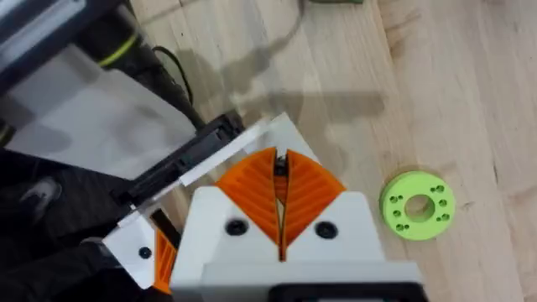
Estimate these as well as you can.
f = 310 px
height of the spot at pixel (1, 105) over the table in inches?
It's 11.1 inches up.
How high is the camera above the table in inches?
The camera is at 15.5 inches.
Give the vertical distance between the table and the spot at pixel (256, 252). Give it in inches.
It's 12.1 inches up.
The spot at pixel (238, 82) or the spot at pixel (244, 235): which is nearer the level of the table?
It's the spot at pixel (238, 82).
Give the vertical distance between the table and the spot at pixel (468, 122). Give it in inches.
It's 0.0 inches up.
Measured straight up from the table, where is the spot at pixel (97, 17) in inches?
Its height is 11.4 inches.
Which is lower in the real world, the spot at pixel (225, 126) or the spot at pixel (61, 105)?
The spot at pixel (225, 126) is lower.
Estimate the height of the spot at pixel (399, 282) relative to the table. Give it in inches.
It's 12.7 inches up.
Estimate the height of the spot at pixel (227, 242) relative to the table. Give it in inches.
It's 11.9 inches up.
